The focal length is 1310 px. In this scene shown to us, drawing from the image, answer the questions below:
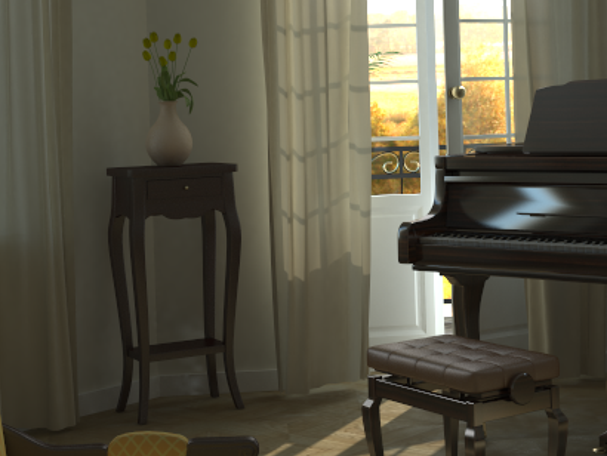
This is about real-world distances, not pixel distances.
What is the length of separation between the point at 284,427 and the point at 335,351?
73 cm

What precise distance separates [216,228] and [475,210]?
170 centimetres

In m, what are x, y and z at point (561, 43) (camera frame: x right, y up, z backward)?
(1.25, 0.89, -6.22)

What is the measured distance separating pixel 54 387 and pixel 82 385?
383 mm

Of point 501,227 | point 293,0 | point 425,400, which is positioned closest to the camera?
point 425,400

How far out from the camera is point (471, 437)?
3989 millimetres

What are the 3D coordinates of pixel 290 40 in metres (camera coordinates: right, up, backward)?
(-0.06, 0.89, -6.19)

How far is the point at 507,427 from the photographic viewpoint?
555 cm

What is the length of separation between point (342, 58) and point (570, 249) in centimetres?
200

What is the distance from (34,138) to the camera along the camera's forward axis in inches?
223

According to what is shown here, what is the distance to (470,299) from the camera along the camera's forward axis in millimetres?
5317

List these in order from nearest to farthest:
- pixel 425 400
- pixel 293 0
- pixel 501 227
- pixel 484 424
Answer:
pixel 425 400, pixel 501 227, pixel 484 424, pixel 293 0

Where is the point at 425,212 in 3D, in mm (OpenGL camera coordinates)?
(629, 80, -6740)

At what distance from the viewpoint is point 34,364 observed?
19.0 ft

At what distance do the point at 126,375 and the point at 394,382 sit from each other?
2075 mm

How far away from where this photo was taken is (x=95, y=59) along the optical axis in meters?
6.11

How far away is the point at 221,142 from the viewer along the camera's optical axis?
6376 millimetres

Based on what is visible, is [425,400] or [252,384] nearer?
[425,400]

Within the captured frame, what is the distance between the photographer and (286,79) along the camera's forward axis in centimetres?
616

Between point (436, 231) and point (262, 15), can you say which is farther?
point (262, 15)

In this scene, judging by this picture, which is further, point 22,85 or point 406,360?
point 22,85

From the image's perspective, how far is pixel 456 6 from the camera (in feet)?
20.9

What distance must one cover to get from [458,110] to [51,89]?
197cm
